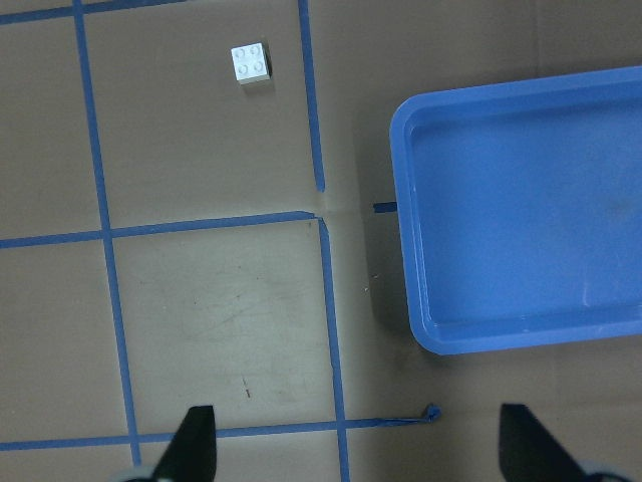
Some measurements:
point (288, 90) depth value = 0.500 meters
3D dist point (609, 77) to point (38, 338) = 0.673 meters
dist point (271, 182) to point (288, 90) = 0.100 meters
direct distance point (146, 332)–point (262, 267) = 0.154 meters
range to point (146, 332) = 0.530 meters
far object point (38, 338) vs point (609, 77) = point (38, 338)
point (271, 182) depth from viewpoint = 0.509 meters
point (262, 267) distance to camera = 0.517 meters
